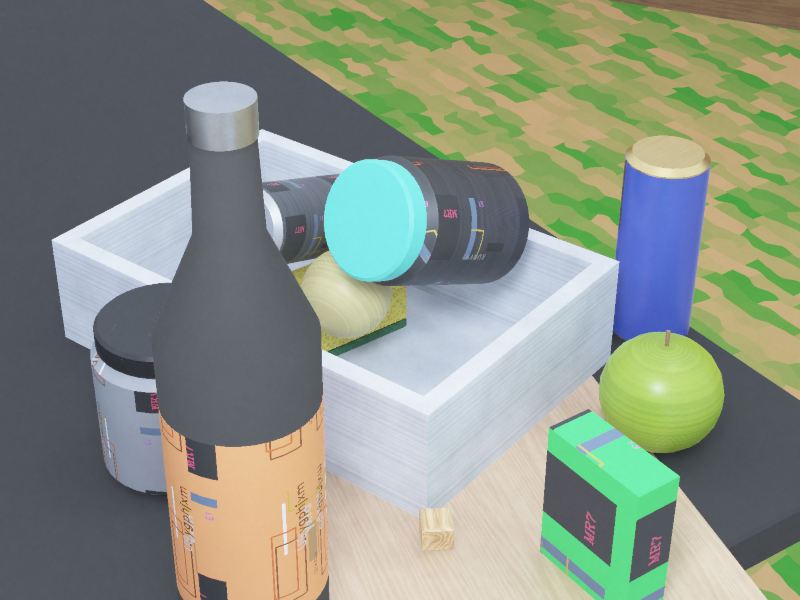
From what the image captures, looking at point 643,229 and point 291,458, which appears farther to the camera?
point 643,229

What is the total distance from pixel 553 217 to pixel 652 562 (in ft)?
7.343

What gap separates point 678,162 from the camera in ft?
3.016

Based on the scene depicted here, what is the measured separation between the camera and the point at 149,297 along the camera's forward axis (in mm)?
854

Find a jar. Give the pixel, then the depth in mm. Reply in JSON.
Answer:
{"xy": [426, 221], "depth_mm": 856}

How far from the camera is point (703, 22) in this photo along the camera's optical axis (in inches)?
150.20

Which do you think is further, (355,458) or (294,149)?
(294,149)

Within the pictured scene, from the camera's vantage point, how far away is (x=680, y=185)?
0.915 metres

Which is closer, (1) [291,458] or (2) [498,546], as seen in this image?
(1) [291,458]

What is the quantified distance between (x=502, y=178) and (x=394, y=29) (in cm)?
291.4

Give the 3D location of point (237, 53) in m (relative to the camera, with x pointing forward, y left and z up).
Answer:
(1.386, 0.151, 0.229)

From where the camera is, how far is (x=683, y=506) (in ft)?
2.798

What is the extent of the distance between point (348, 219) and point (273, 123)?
406mm

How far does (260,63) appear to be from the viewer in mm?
1367

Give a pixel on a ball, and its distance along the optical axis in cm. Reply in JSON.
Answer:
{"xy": [344, 299], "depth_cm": 90.4}

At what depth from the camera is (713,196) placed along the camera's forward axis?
304.7 centimetres

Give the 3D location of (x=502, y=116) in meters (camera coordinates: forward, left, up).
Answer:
(3.355, -0.230, 0.412)

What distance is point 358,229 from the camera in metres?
0.873

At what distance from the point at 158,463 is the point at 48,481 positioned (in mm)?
78
